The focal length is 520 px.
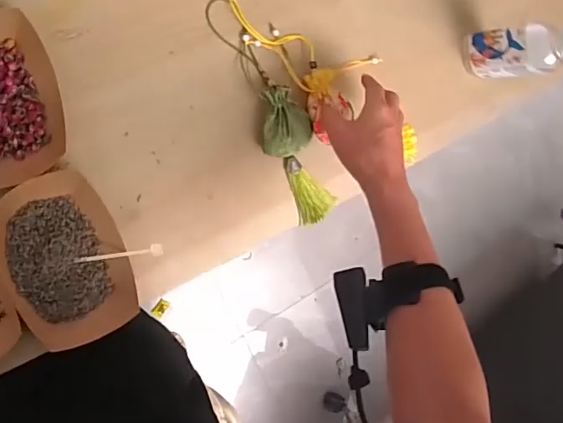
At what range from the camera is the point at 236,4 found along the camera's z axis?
53.8cm

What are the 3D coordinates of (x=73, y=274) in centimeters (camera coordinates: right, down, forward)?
(-20.6, 6.2, 48.0)

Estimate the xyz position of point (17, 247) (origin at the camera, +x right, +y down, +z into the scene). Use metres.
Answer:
(-0.252, 0.032, 0.448)

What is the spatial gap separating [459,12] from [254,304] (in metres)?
1.932

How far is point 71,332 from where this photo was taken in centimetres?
47.8

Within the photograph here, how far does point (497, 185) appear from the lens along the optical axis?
6.528 feet

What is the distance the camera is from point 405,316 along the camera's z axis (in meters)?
0.394

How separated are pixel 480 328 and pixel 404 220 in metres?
1.962

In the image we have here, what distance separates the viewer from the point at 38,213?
0.467 metres

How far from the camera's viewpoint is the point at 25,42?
1.435 ft

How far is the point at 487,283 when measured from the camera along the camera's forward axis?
209.4 cm

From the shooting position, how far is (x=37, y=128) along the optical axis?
1.494 feet

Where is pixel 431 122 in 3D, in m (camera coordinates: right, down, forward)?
(0.206, -0.120, 0.668)

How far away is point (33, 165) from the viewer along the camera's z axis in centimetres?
44.2
